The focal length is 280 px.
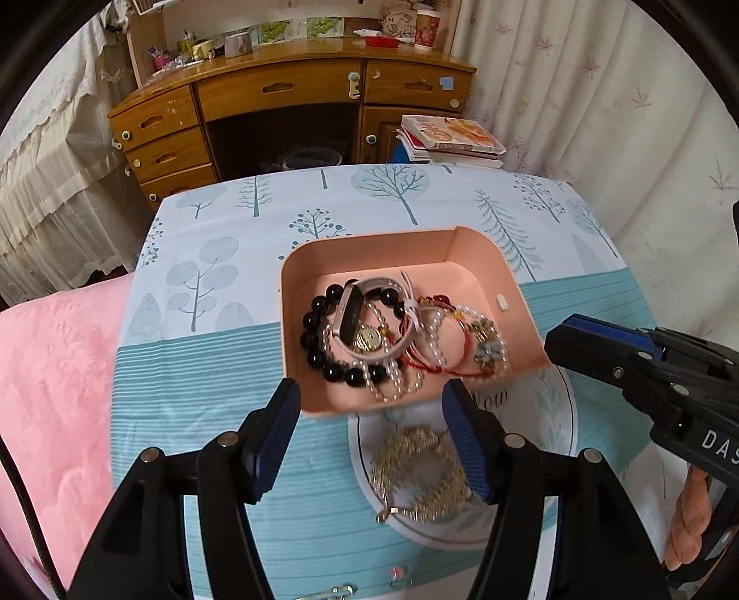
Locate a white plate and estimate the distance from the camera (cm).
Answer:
[554,415], 19.9 cm

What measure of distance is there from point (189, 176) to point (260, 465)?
106.0 centimetres

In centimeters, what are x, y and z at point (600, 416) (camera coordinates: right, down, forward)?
(23.1, 10.2, 19.8)

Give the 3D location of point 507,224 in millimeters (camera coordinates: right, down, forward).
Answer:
(169, -108, 303)

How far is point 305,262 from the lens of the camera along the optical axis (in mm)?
217

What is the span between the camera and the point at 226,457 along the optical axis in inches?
2.59

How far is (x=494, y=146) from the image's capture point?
603mm

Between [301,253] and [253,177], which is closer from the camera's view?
[301,253]

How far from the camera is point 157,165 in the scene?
2.227ft

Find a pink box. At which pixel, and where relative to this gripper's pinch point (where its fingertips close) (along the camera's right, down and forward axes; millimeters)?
(462, 249), offset (86, -93, 114)

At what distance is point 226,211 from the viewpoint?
0.28 metres

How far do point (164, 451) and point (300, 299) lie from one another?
174 mm

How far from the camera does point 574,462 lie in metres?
0.06

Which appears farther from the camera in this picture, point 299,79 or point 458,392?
point 299,79

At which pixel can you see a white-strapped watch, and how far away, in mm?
(350, 314), 205 mm

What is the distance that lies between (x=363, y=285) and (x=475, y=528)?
209mm

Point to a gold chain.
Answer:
[415,466]

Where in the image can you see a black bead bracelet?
(309, 340)

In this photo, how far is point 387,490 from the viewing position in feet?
0.56

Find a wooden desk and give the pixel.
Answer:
[276,87]

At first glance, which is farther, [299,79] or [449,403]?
[299,79]

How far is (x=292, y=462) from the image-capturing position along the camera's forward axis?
0.18 metres

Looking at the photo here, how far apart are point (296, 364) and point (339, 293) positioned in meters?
0.07
